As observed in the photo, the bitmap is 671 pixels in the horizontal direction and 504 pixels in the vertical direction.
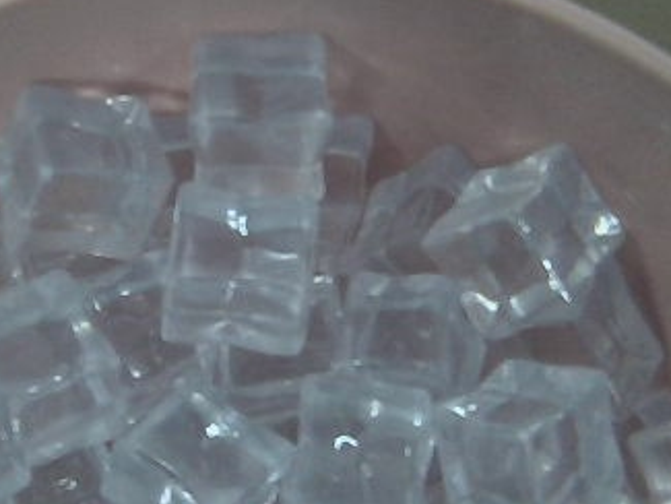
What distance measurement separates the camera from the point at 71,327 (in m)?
0.160

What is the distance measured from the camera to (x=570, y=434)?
0.541ft

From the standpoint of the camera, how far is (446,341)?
0.562 ft

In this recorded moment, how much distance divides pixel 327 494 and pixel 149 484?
0.099 ft

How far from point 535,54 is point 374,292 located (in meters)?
0.050

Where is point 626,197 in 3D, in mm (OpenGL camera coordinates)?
(49, 9, -170)

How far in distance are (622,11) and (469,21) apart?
0.367ft

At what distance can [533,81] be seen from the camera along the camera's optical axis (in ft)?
0.517

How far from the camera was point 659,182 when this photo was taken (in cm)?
16.4

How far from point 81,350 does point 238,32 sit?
0.060 m

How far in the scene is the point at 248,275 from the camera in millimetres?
163

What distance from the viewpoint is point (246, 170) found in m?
0.161

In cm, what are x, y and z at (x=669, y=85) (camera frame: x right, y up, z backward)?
(4.8, 2.4, -14.5)

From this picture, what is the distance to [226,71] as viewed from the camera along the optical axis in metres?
0.157

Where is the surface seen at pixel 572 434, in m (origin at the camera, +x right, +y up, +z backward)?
(0.039, -0.030, -0.165)

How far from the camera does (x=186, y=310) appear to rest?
6.42 inches

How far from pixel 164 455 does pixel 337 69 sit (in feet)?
0.236

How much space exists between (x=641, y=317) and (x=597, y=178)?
0.028 meters

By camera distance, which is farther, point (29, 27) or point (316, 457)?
point (316, 457)

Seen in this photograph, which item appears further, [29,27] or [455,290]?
[455,290]
